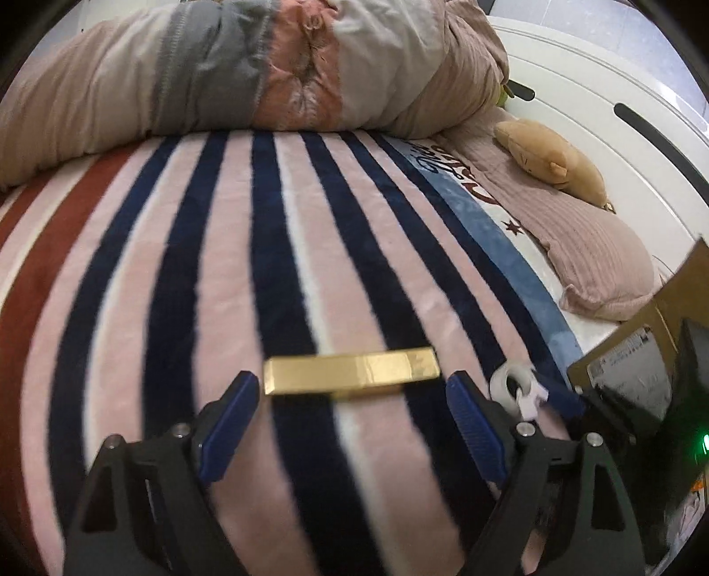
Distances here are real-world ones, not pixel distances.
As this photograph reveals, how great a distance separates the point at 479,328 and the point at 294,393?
144mm

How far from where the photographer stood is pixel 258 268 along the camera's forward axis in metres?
0.170

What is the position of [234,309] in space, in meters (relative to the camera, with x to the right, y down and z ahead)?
(-0.069, 0.006, 0.146)

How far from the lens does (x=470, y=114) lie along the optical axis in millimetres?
406

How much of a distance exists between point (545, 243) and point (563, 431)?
248mm

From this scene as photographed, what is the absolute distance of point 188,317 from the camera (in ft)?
0.439

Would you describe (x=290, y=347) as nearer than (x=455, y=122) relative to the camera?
Yes

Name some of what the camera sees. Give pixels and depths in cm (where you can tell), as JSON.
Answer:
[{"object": "gold box", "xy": [352, 370], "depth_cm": 12.8}, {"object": "white headboard", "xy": [590, 84]}, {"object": "ribbed pink pillow", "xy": [594, 248]}, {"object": "tan plush toy", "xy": [550, 162], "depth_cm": 29.0}]

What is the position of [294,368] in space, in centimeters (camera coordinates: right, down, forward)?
(-2.7, 3.2, 12.2)

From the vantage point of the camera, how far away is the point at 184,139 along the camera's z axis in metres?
0.274

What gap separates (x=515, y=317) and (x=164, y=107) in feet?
1.530

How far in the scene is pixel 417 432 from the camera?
130 millimetres

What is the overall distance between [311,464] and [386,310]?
10.5 cm

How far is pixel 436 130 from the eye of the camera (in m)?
0.455

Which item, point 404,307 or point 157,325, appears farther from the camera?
point 404,307

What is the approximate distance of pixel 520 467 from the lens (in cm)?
5.5

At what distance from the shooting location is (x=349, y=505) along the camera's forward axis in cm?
9.8

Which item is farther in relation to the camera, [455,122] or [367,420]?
[455,122]
